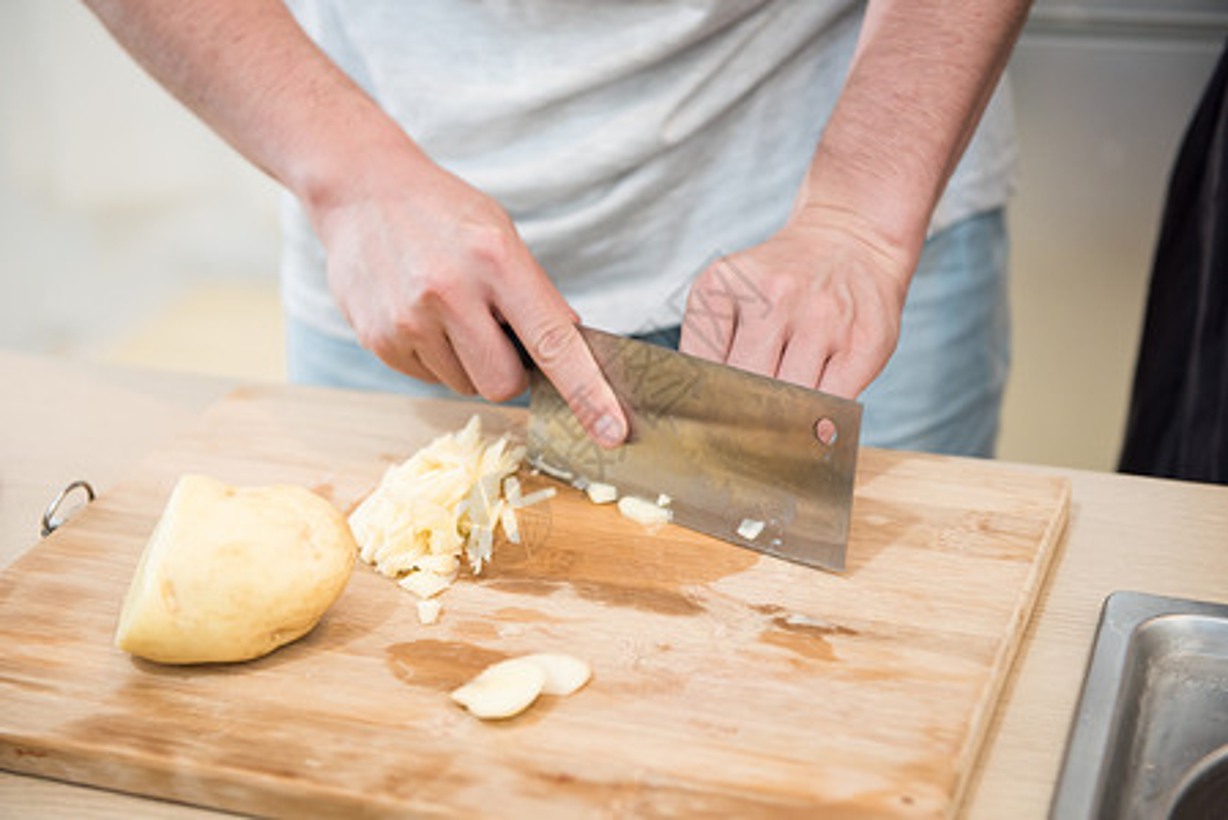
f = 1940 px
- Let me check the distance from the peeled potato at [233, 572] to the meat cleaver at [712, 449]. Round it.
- Somewhere around 27 cm.
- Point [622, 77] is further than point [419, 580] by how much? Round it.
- Just about 19 cm.
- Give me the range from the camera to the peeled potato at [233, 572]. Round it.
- About 90 cm.
